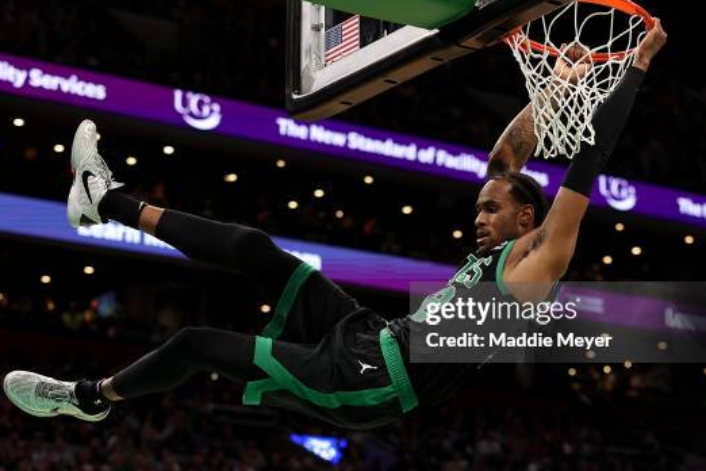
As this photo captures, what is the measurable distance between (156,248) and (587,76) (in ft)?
44.2

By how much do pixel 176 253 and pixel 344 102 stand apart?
13391 mm

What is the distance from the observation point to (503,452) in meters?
19.4

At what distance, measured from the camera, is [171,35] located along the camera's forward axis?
22.0 m

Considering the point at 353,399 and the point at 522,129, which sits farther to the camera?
the point at 522,129

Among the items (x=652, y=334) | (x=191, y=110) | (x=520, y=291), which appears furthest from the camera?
(x=652, y=334)

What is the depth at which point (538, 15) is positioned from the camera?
574 cm

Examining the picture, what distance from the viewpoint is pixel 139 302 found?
2353 centimetres

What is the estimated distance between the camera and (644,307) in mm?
23321

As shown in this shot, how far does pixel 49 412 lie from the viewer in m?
6.00

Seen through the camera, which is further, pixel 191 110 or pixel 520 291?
pixel 191 110

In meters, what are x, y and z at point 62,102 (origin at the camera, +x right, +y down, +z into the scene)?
(-4.13, -1.89, 17.45)

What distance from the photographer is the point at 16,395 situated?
6.01 m

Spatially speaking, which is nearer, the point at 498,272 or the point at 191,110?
the point at 498,272

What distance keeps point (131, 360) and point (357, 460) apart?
197 inches

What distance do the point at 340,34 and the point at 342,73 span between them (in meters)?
0.27

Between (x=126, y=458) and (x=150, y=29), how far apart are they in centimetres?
995

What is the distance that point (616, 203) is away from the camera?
20.9m

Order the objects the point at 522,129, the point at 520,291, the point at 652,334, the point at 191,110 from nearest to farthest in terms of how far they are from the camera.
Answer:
the point at 520,291, the point at 522,129, the point at 191,110, the point at 652,334

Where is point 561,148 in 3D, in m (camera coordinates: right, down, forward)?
(1.05, -0.44, 6.18)

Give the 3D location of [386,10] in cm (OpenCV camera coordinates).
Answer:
(16, -106, 580)

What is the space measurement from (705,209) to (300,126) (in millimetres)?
7864

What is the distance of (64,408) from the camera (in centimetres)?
591
